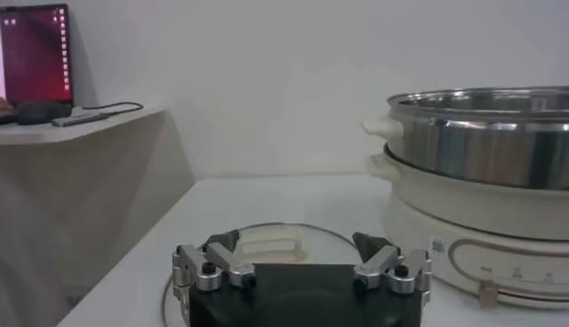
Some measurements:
Prompt: From where this photo was taken, how far away is the spot at pixel <32, 129>? [m]
Response: 0.461

Prompt: What is the distance between the camera and the spot at pixel <122, 125>? [m]
Response: 0.779

Prompt: Checking: how far is the spot at pixel <471, 163> from my camera right now? [m]
Response: 0.300

Prompt: What is the distance between the spot at pixel <136, 308> and the spot at pixel <471, 163>, measured point to point? [m]
Response: 0.441

Prompt: How far is the spot at pixel <109, 120> from me, looking through this camera? [m]
Response: 0.527

Prompt: How far away from the viewer does the spot at pixel <136, 308> sit? [m]
Response: 0.382

Prompt: How far into the scene is the spot at pixel <470, 19>, counting from the camera? [m]
Response: 0.623

Prompt: the spot at pixel <340, 179> further than 0.46m from cam
Answer yes or no.
Response: yes

